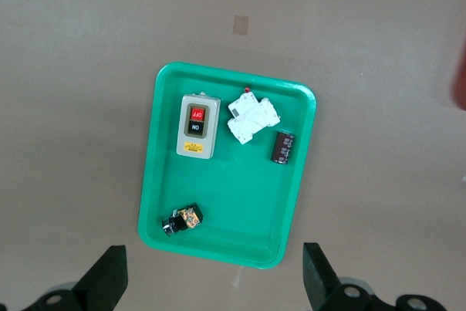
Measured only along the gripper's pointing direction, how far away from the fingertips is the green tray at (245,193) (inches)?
It's 14.4 in.
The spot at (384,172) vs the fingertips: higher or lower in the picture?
The spot at (384,172) is higher in the picture.
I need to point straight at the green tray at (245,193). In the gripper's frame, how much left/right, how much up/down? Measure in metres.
Move the gripper 0.028 m right and 0.071 m down.
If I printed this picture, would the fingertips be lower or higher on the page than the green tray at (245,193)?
In the picture, the fingertips appear lower than the green tray at (245,193).
